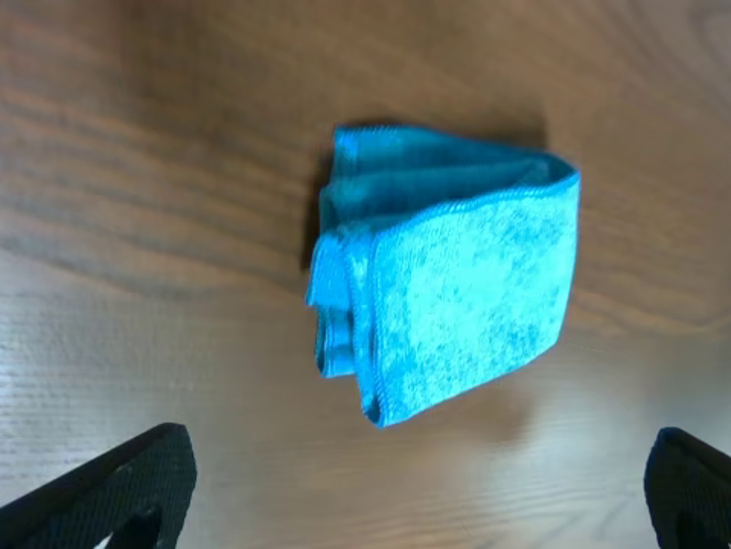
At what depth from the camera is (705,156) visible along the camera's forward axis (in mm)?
388

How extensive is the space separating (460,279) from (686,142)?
269 millimetres

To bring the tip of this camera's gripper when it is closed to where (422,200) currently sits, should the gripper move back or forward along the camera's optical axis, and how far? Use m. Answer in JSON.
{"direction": "forward", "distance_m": 0.143}

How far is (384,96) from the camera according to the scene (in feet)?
0.799

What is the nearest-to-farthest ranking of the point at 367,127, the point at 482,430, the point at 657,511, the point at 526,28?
the point at 657,511 → the point at 367,127 → the point at 526,28 → the point at 482,430

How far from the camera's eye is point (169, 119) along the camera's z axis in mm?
206

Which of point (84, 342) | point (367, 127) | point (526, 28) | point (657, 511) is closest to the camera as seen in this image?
point (657, 511)

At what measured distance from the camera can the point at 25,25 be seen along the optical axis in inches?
7.02

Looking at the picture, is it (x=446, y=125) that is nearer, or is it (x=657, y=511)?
(x=657, y=511)

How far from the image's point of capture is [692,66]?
0.349 metres

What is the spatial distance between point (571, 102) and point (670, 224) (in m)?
0.167

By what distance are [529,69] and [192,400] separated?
0.834ft

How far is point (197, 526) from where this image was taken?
0.263 m

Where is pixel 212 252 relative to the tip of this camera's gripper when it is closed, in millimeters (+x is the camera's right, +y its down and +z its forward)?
(-76, -44, 133)

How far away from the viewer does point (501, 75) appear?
0.272m

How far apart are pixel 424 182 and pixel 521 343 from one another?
0.111 metres

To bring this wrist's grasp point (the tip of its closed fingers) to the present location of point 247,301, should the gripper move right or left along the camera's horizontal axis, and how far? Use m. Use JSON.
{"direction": "left", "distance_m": 0.064}

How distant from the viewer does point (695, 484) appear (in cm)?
7.3

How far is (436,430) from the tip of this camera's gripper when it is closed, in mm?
244

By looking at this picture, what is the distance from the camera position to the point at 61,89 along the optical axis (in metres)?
0.188

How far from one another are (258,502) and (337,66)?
23.0 centimetres

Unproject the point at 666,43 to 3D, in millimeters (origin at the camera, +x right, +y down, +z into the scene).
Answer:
(213, -164, 328)

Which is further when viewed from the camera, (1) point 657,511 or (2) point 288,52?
(2) point 288,52

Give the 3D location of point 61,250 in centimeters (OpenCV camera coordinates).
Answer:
(-11.6, -0.9, 20.2)

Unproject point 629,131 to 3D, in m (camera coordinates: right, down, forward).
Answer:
(0.189, -0.102, 0.335)

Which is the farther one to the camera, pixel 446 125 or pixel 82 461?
pixel 446 125

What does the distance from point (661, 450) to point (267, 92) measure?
199 mm
